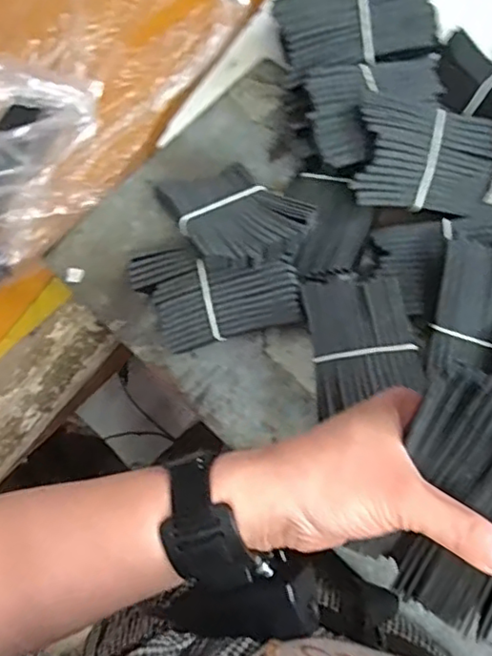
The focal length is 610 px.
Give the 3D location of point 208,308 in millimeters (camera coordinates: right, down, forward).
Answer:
(-28, -14, 445)

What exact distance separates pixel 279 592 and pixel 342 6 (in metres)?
0.397

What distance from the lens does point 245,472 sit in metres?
0.274

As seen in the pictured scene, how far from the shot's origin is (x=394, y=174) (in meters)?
0.412

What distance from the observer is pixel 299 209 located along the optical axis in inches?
16.26

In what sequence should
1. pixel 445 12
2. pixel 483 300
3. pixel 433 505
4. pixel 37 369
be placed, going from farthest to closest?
pixel 37 369
pixel 445 12
pixel 483 300
pixel 433 505

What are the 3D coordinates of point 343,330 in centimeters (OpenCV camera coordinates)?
(6.6, 0.2, 41.1)

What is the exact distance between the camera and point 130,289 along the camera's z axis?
47.7 centimetres

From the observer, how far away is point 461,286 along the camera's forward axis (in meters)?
0.401

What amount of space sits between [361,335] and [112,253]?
0.214 meters

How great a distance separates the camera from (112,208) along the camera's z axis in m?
0.506

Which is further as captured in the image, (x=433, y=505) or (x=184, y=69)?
(x=184, y=69)

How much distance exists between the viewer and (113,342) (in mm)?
586

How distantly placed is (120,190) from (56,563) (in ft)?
1.061

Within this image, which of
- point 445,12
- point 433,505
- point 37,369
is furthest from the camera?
point 37,369

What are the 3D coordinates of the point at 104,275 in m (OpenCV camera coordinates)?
(-0.115, -0.043, 0.490)

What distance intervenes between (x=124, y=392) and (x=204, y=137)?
58.7 centimetres

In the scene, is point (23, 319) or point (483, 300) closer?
point (483, 300)

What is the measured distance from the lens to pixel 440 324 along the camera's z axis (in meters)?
0.405

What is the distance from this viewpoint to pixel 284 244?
414mm

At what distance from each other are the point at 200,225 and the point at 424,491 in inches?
10.12

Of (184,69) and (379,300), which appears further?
(184,69)

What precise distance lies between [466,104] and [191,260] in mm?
230
